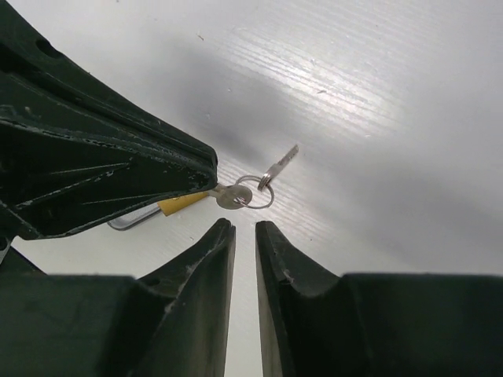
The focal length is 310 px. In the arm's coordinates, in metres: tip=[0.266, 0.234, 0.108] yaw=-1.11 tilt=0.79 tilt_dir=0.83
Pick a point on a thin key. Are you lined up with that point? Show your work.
Thin key: pixel (273, 172)
Spot straight below the gripper: (289, 192)
Gap right in the image ≈ -0.014 m
Gap up in the image ≈ 0.016 m
Image right, in the arm's axes = (cos(yaw), sin(yaw)) = (cos(-1.11), sin(-1.11)) = (0.445, -0.896)
Image up, in the arm's axes = (-sin(yaw), cos(yaw)) = (0.896, 0.445)
Move = gap right * image right + gap up * image up = -0.014 * (0.445, -0.896) + 0.016 * (0.896, 0.445) = (0.008, 0.020) m
Target = tip + move = (0.266, 0.234) + (0.008, 0.020) = (0.274, 0.254) m
Distance to move = sqrt(0.008^2 + 0.020^2) = 0.022 m
Lined up (within 0.02 m)? 0.022 >= 0.02, so no
